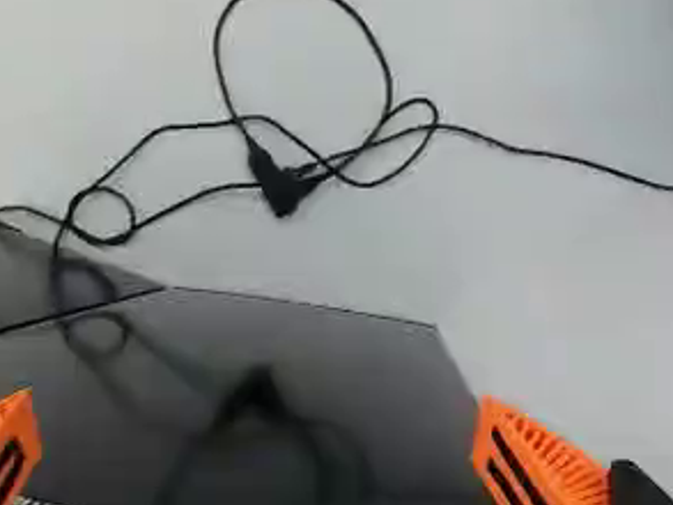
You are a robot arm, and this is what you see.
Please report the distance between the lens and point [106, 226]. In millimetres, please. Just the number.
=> 982
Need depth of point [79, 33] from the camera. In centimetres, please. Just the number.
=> 98.1
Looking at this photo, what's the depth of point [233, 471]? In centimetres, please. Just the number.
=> 29.2
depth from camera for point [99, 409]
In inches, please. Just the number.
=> 13.6
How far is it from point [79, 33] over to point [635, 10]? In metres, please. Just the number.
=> 0.922
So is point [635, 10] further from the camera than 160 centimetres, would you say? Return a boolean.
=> false
